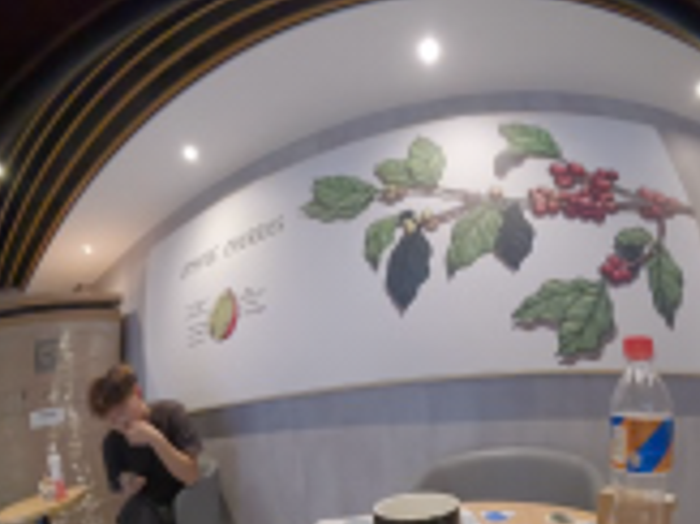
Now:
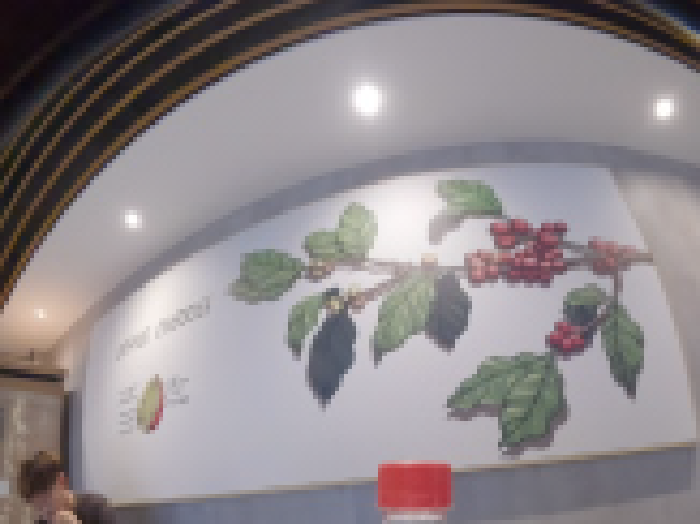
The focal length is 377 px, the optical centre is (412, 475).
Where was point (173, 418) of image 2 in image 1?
[249, 326]
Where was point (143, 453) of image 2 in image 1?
[216, 361]
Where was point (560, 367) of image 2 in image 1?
[610, 293]
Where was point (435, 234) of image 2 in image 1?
[500, 169]
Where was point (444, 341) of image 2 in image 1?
[510, 262]
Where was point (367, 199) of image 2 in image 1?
[432, 134]
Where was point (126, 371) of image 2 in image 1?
[193, 288]
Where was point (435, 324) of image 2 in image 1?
[503, 247]
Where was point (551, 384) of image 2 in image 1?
[602, 307]
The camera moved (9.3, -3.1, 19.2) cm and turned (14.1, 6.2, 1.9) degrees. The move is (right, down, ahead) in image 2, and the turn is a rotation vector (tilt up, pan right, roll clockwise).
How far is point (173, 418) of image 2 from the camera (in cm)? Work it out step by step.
In image 1: (249, 326)
Lens distortion: too large to triangulate
Depth ≈ 140.7 cm
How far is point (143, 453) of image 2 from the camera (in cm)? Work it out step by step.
In image 1: (216, 361)
Lens distortion: too large to triangulate
Depth ≈ 146.1 cm
